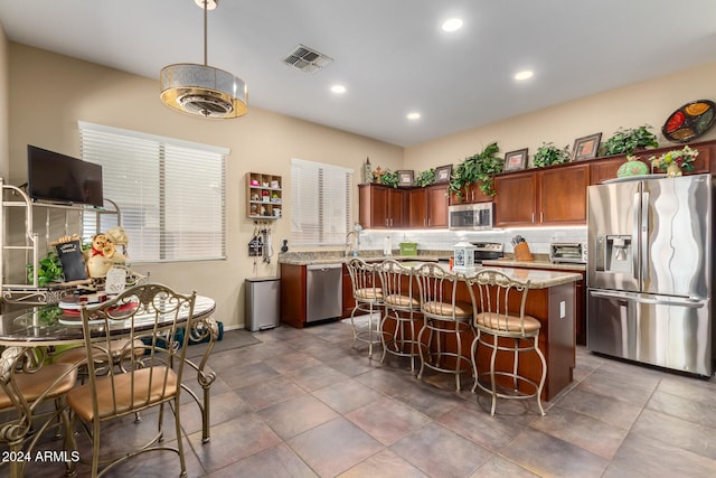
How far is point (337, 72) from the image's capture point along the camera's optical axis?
3744 millimetres

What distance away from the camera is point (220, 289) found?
4473 millimetres

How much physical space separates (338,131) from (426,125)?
1.50m

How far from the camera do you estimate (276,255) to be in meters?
5.05

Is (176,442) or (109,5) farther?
(109,5)

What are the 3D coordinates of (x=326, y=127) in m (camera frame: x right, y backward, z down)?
(-0.53, -5.61, -1.88)

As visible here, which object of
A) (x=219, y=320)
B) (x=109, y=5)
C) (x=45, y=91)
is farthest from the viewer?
(x=219, y=320)

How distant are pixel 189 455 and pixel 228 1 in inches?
125

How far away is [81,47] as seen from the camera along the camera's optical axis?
3273 mm

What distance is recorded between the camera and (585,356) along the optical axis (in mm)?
3611

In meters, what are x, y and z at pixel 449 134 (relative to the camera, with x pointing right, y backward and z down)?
(1.67, -6.12, -1.90)

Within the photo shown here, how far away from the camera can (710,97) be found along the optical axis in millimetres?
3557

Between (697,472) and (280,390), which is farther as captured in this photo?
(280,390)

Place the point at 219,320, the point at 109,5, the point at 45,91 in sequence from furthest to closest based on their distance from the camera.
the point at 219,320 → the point at 45,91 → the point at 109,5

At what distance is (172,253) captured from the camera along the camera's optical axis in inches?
162

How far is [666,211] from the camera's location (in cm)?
316

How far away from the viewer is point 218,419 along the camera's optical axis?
235 cm

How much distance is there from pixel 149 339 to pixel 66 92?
2.67 m

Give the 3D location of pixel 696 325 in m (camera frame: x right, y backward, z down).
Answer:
(3.07, -3.03, 0.78)

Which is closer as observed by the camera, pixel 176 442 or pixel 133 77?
pixel 176 442

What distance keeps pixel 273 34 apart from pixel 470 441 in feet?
11.7

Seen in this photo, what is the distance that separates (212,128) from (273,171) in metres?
1.00

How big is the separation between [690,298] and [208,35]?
197 inches
